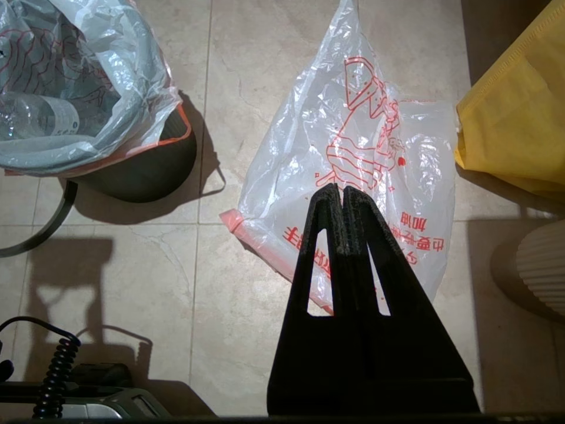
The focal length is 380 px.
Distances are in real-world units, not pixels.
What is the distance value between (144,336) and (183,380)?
0.099m

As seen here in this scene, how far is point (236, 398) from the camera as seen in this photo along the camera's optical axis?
0.619m

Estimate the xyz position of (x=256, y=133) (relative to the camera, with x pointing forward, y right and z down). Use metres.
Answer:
(0.714, -0.048, -0.147)

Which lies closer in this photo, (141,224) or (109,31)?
(109,31)

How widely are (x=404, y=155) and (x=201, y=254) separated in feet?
1.267

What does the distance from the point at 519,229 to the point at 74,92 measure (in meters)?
0.768

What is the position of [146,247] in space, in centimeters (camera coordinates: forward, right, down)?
(69.3, -24.1, 6.2)

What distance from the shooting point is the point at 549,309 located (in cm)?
56.2

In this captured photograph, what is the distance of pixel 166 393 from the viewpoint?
2.074 ft

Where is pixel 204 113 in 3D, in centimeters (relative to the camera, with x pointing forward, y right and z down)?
(73.1, -14.7, -18.7)

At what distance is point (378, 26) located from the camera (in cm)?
73.4

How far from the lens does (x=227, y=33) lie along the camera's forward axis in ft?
2.487

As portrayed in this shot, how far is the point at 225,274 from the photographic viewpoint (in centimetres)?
66.9

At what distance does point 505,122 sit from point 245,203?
1.350 feet

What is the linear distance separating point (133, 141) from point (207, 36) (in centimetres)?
38.3

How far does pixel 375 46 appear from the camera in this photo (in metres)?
0.726

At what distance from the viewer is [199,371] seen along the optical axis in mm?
635

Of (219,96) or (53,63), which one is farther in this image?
(219,96)

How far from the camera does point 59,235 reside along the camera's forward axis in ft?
2.331

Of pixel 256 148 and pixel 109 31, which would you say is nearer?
pixel 109 31

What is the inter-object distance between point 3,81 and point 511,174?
74.3 cm
